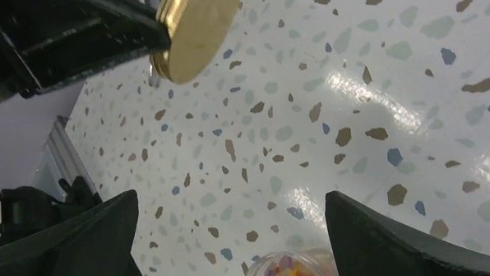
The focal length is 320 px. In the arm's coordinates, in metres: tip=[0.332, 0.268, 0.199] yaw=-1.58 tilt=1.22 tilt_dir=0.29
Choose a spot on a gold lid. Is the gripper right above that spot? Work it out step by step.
Gold lid: pixel (198, 7)
Spot straight below the gripper: (361, 218)
Gap right in the image ≈ -0.014 m
Gap up in the image ≈ 0.104 m
Image right, in the arm's axes = (cos(yaw), sin(yaw)) = (cos(-1.58), sin(-1.58)) = (-0.009, -1.000)
Image up, in the arm's axes = (-sin(yaw), cos(yaw)) = (1.000, -0.009)
Move = gap right × image right + gap up × image up = -0.014 × (-0.009, -1.000) + 0.104 × (1.000, -0.009) = (0.104, 0.013) m
Target = tip + move = (0.332, 0.268) + (0.104, 0.013) = (0.436, 0.281) m
Length of the move = √(0.104² + 0.013²) = 0.105 m
Lined up (within 0.02 m)? 0.105 ≥ 0.02, so no
